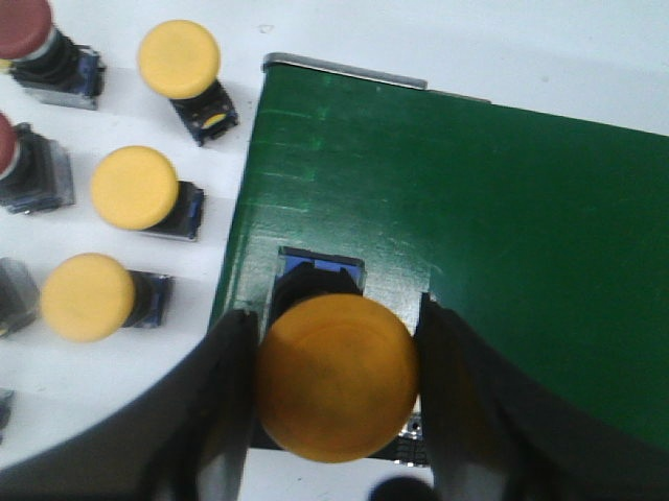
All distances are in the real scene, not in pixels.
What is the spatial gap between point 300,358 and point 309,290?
38 millimetres

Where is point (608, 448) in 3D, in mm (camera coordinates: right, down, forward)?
(35, 29, 67)

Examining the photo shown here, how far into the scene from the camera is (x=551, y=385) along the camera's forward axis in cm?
23.4

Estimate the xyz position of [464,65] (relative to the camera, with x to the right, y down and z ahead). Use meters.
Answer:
(0.083, -0.104, 0.329)

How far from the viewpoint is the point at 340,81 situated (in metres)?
0.25

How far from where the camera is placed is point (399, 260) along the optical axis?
0.782ft

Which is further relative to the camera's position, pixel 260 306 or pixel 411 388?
pixel 260 306

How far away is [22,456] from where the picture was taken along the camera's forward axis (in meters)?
0.28

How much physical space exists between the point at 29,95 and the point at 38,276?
4.29 inches

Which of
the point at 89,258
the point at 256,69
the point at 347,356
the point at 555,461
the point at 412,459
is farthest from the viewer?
the point at 256,69

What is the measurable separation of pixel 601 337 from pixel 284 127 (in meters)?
0.18

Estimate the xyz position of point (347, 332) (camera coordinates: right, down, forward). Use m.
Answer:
(0.003, 0.023, 0.113)

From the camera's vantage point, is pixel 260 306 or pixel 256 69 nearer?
pixel 260 306

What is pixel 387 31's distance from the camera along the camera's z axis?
1.082 feet

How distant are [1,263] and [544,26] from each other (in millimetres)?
352

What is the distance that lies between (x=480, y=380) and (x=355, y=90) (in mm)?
185

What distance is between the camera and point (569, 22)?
1.113 ft

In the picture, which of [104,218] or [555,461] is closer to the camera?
[555,461]

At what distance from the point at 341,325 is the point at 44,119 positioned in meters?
0.28

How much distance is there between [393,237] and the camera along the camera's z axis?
24.0 cm

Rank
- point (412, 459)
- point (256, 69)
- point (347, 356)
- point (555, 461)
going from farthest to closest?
point (256, 69)
point (412, 459)
point (347, 356)
point (555, 461)

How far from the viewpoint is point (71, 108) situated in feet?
1.02

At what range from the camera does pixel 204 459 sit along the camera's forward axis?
3.21 inches
